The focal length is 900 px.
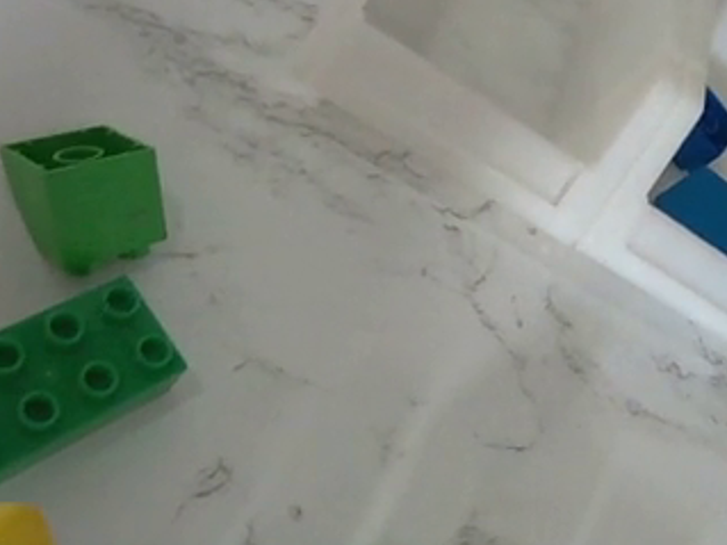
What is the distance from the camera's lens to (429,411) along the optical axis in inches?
11.92

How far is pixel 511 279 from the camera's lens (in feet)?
1.13

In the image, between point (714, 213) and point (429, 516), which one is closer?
point (429, 516)

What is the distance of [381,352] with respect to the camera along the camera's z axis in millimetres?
305

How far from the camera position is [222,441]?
10.61 inches

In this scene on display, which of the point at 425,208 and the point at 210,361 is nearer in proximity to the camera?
the point at 210,361

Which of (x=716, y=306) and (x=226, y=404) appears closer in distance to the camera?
(x=226, y=404)

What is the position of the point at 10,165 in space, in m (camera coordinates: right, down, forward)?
(-0.098, -0.030, 0.266)

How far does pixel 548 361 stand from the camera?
334 millimetres

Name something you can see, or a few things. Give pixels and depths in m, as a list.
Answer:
- green plate (33, 393): 0.230 m
- green cube (85, 192): 0.255 m

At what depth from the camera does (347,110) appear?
0.31m

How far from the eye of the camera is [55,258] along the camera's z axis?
0.27 metres

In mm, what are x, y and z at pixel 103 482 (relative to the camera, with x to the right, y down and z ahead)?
(-69, 56, 251)

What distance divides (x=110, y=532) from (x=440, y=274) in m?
0.14

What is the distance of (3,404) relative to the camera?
9.05 inches

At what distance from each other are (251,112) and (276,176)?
0.03m

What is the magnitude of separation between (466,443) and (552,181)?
9.9 centimetres
